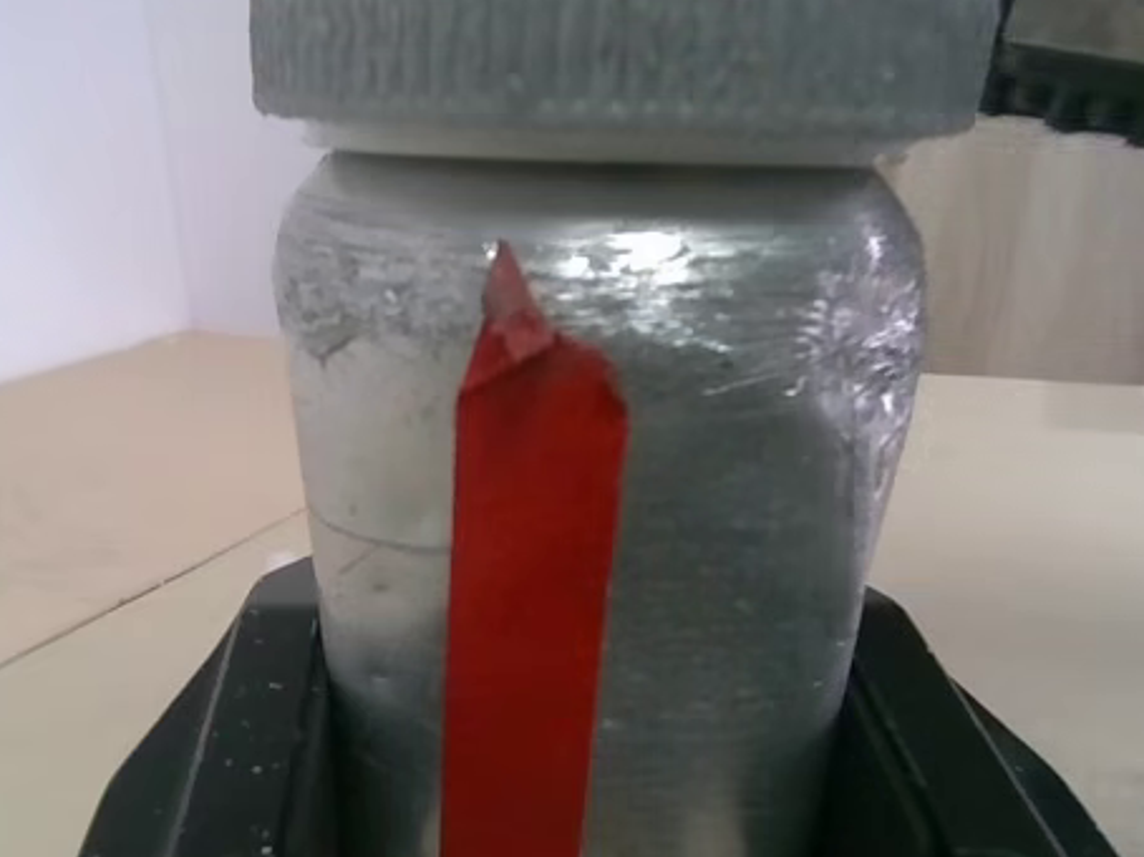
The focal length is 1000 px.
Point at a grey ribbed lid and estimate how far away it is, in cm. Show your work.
Pixel: (749, 39)
Opposite edges: (252, 29), (990, 44)
Size in the image = sqrt((990 - 252)**2 + (44 - 29)**2) = 738 px
True size ~ 4.4 cm
Depth = focal length * true size / size in the image = 1000 * 4.4 / 738 = 6.0 cm
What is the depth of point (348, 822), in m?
0.074
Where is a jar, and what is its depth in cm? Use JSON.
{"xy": [543, 99], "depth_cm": 5.5}
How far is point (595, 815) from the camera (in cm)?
6.5
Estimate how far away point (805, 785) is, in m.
0.070
